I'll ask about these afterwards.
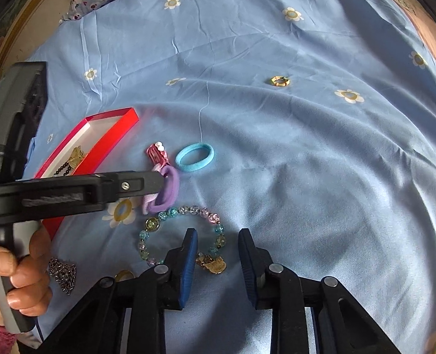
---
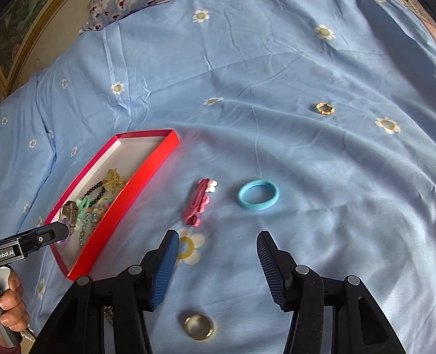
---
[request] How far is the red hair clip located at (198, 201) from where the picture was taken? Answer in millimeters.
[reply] 197 millimetres
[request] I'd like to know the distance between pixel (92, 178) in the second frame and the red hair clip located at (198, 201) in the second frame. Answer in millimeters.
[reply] 301 millimetres
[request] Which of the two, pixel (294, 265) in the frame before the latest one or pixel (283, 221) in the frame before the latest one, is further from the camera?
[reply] pixel (283, 221) in the frame before the latest one
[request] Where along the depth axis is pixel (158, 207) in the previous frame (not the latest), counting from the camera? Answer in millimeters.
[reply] 145 millimetres
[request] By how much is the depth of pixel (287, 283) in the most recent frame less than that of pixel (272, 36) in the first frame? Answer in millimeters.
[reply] 249 millimetres
